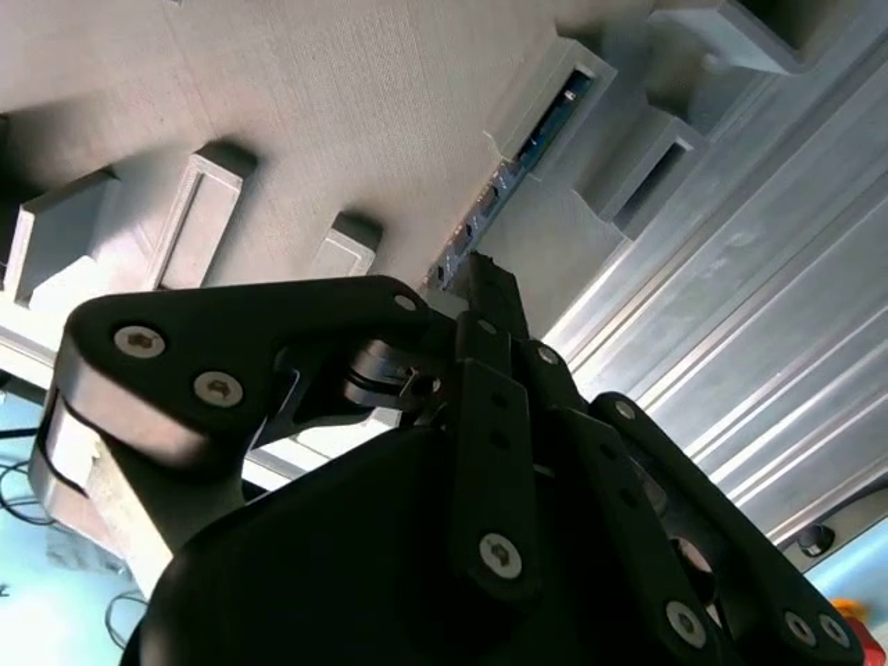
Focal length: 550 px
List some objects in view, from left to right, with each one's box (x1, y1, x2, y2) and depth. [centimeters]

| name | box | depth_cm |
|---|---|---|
| gray rectangular slotted block | [4, 172, 118, 305] | 16.3 |
| gray rectangular slotted block | [144, 144, 255, 290] | 17.2 |
| gray rectangular slotted block | [309, 214, 382, 279] | 18.4 |
| gray rectangular slotted block | [486, 32, 616, 160] | 15.1 |
| gray rectangular slotted block | [574, 107, 708, 240] | 15.5 |
| gray rectangular slotted block | [651, 0, 817, 75] | 12.9 |

